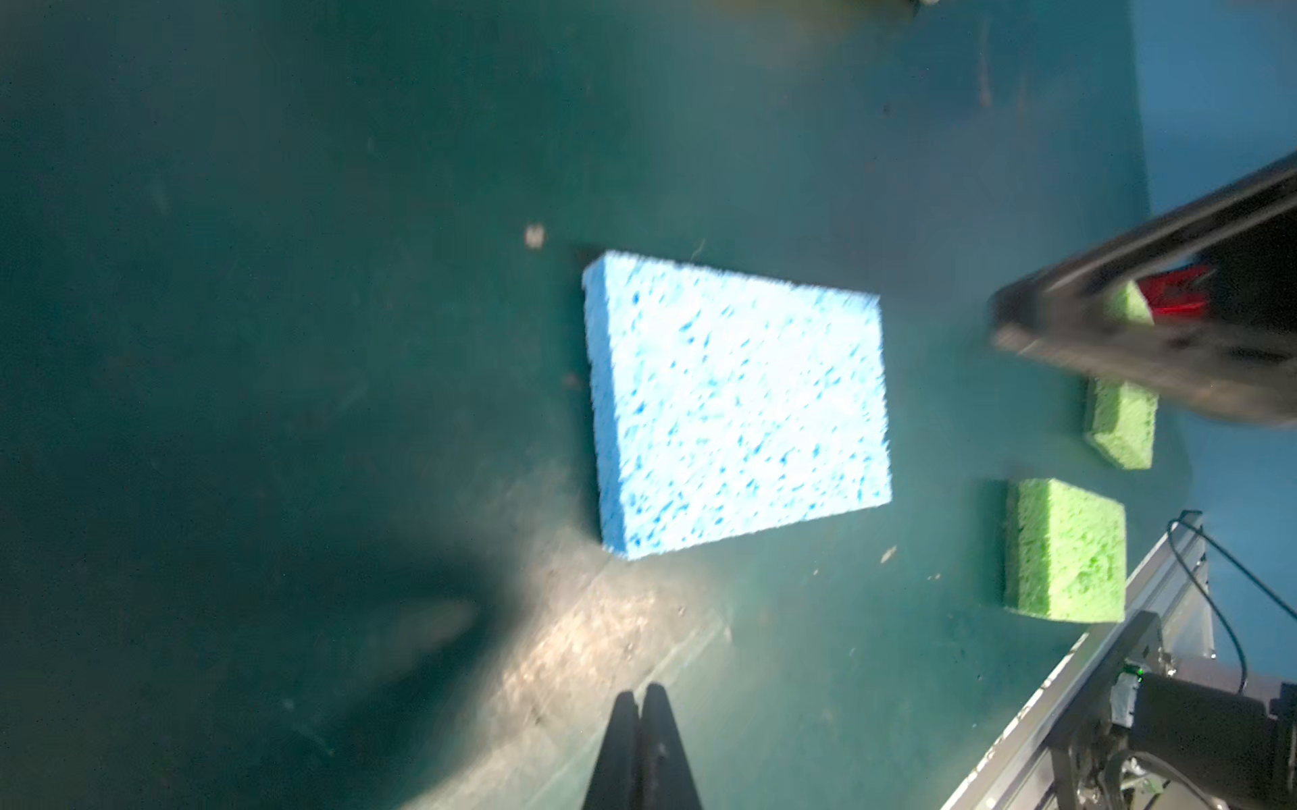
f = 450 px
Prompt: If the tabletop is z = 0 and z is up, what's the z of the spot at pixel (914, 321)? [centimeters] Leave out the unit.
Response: 0

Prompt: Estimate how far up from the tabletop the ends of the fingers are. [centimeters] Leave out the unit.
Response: 4

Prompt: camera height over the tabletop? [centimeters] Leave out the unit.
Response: 12

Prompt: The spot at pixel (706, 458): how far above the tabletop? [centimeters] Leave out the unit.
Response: 2

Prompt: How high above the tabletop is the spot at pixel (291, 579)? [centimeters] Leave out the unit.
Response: 0

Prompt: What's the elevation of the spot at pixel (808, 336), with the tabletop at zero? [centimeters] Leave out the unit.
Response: 2

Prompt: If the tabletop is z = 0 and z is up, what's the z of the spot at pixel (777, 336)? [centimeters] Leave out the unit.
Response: 2

